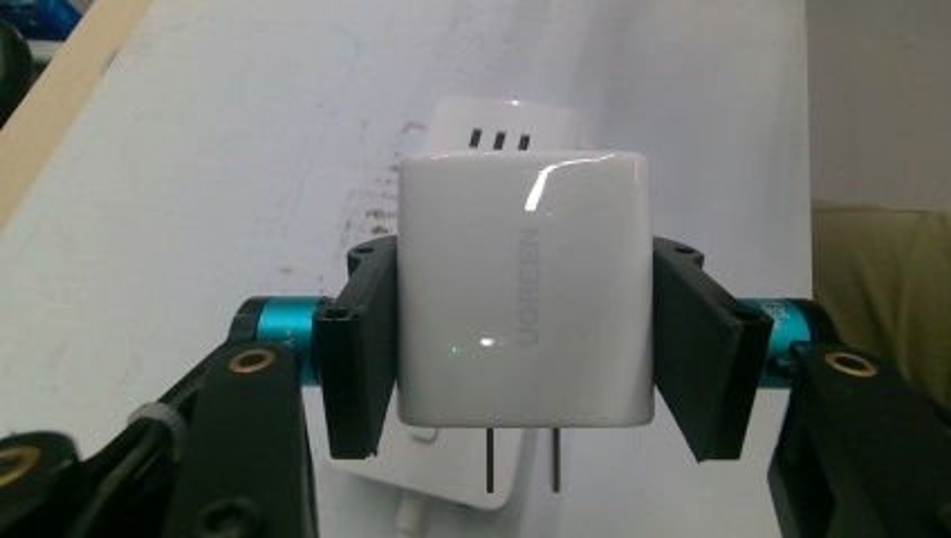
> For my lab report, what is the width of the glossy white boxy charger seen at x=523, y=256?
Something like 49 mm.
> What's the camera depth reading for the glossy white boxy charger seen at x=523, y=256?
93 mm, roughly.
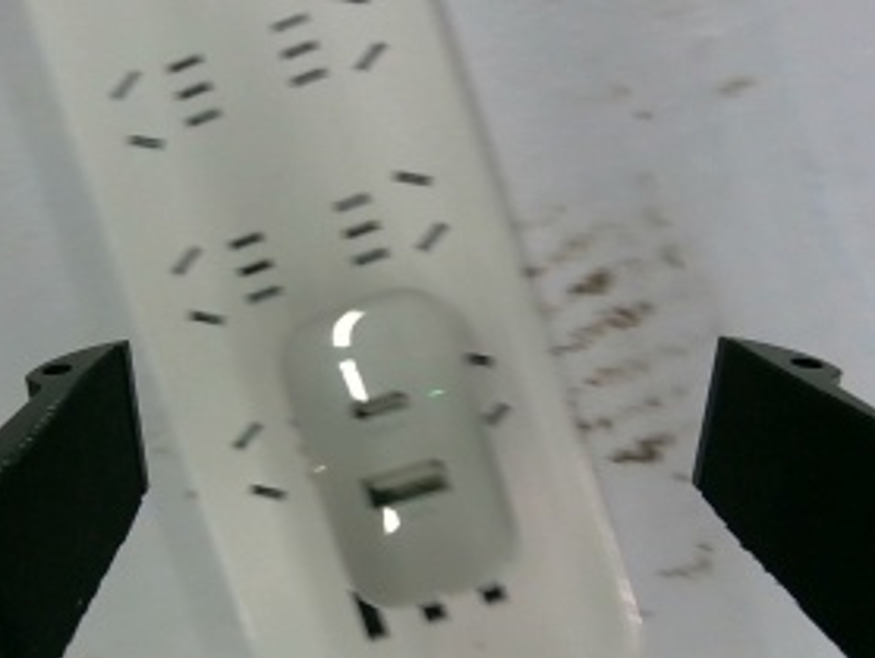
> What's the camera depth reading for the glossy white boxy charger seen at x=391, y=429?
153 mm, roughly.
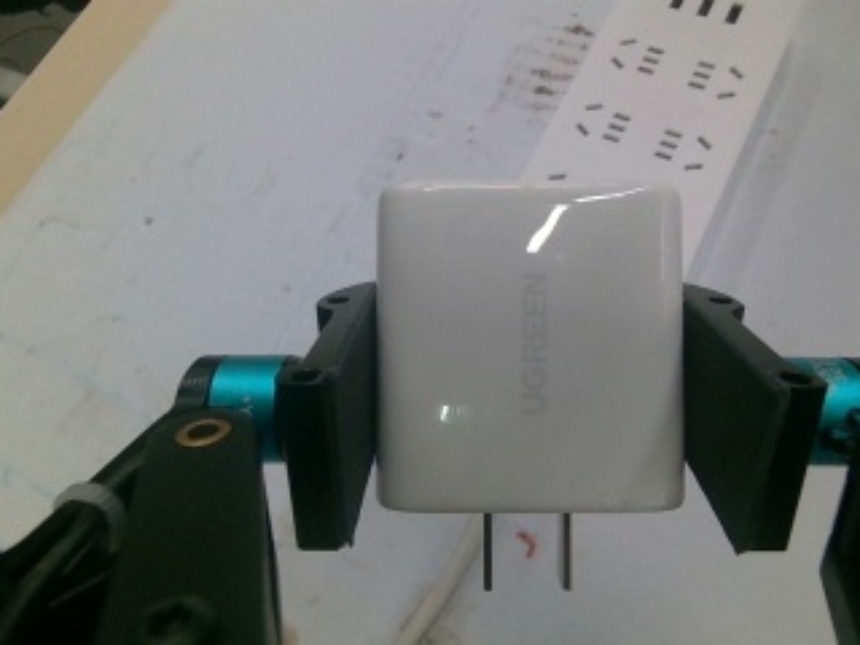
> What's the camera depth reading for the slotted white power strip?
270 mm, roughly.
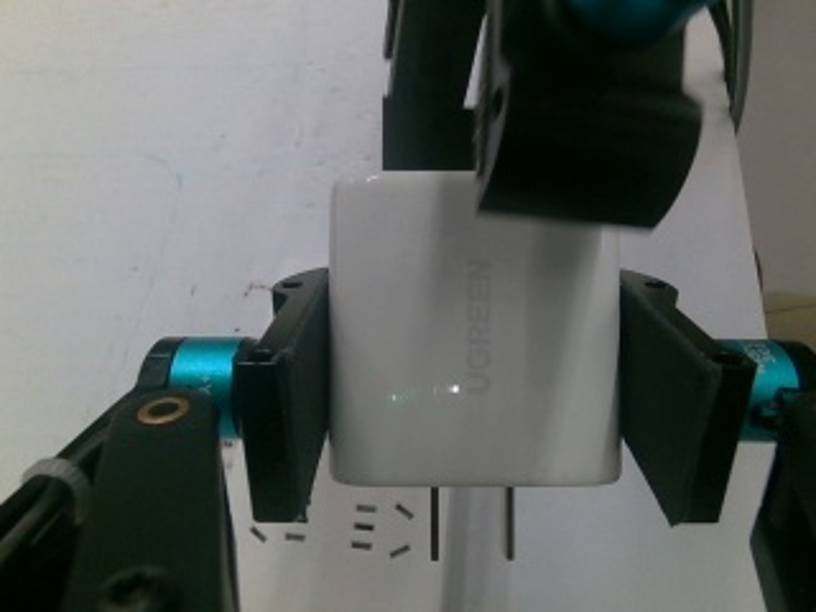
> What's the camera depth reading for the glossy white boxy charger?
93 mm, roughly.
